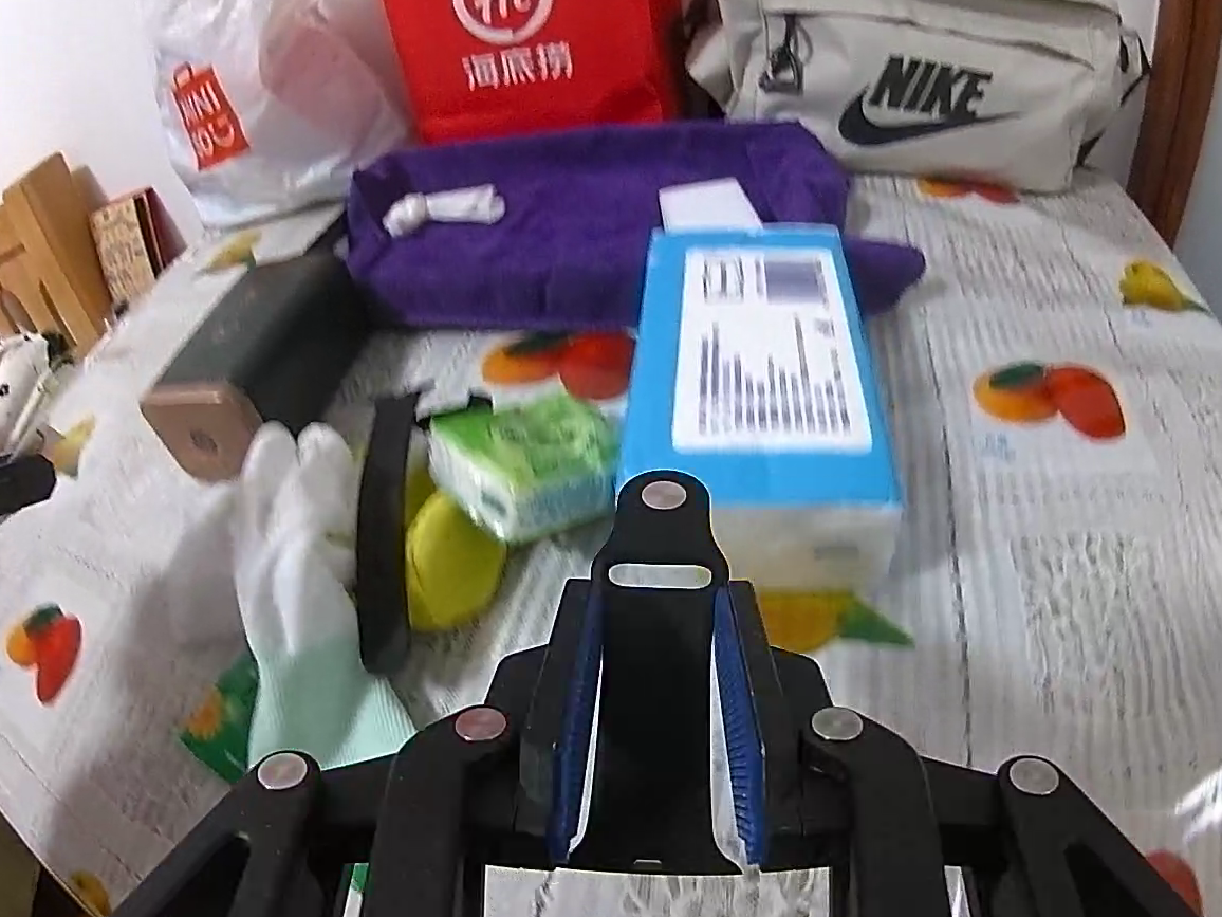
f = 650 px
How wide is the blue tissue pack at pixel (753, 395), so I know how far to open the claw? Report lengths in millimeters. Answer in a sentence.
For the blue tissue pack at pixel (753, 395), the width is 86 millimeters.
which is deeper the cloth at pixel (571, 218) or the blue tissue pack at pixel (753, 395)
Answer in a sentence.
Measured from the camera, the farther of the cloth at pixel (571, 218) and the blue tissue pack at pixel (753, 395) is the cloth.
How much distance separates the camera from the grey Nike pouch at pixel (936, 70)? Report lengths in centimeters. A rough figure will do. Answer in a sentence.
From the viewpoint of this photo, the grey Nike pouch at pixel (936, 70) is 38 centimeters away.
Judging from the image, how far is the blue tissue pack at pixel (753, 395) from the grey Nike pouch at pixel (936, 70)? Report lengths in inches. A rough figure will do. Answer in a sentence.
Measured in 3D, the distance from the blue tissue pack at pixel (753, 395) to the grey Nike pouch at pixel (936, 70) is 14 inches.
